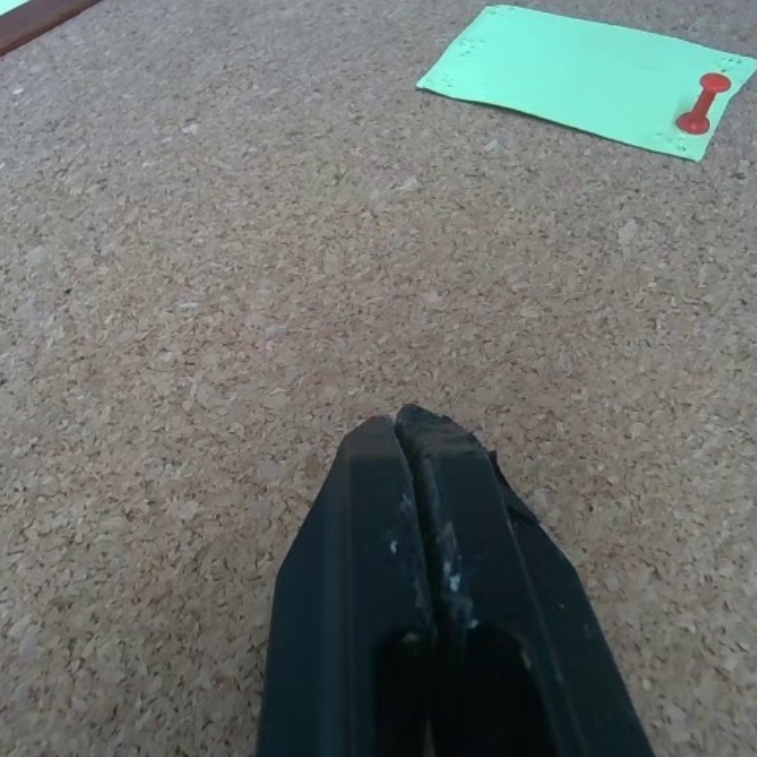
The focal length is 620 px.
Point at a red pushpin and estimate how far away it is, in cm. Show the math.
Pixel: (701, 103)
Edge pixels: (688, 133), (718, 73)
Span in the image = √((718 − 688)² + (133 − 73)²) = 67 px
Physical span ≈ 1.5 cm
Depth = focal length × physical span ÷ span in the image = 620 × 1.5 ÷ 67 = 13.9 cm
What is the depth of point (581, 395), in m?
0.109
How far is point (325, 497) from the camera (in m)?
0.081
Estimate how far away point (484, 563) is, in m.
0.062
